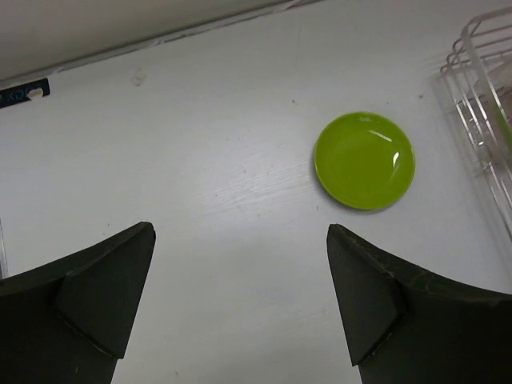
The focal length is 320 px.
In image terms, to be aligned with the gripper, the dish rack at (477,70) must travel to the left.
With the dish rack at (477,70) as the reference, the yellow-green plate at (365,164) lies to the left in the picture.
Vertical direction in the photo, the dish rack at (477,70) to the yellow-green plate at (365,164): down.
